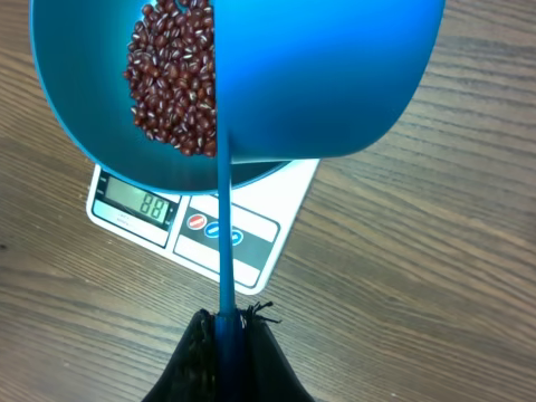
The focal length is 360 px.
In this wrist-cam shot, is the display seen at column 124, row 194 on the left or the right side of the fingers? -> Left
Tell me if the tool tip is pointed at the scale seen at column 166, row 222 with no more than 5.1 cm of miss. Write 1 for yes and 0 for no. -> 0
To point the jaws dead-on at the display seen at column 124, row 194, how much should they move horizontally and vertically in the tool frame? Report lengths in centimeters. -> Left: 8.9 cm, down: 4.0 cm
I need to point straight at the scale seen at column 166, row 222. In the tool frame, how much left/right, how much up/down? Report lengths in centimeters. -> Left: 5.5 cm, down: 5.7 cm
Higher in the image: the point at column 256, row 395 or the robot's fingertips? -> The robot's fingertips
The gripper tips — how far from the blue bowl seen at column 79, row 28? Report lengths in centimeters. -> 19.7 cm
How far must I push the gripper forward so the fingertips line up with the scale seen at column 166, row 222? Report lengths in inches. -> 6.5 in
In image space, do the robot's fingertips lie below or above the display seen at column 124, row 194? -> Below
